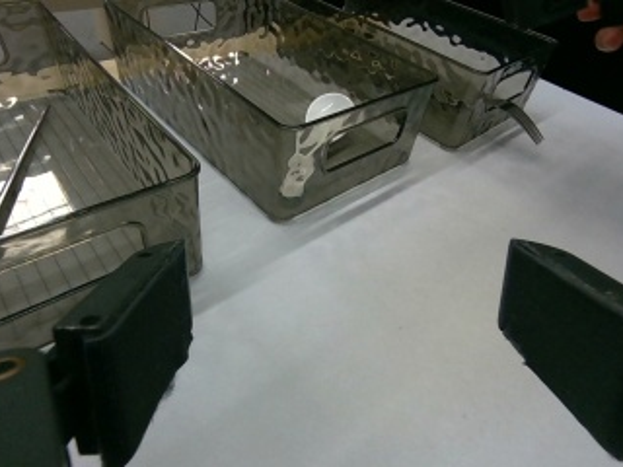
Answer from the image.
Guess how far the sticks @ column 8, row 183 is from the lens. around 11.2 in
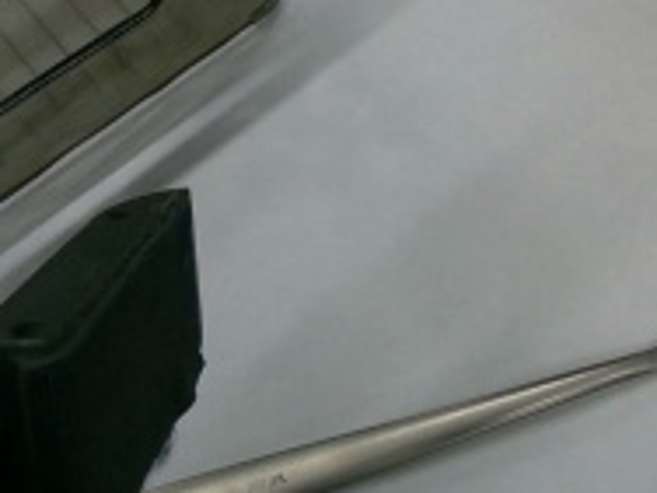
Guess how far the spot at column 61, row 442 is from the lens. around 2.7 in
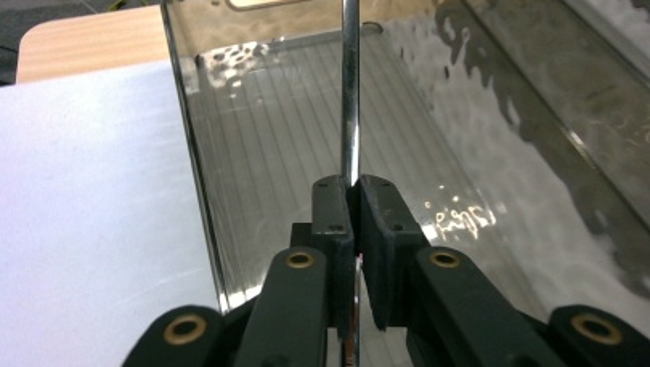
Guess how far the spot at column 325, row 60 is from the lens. around 10.2 in
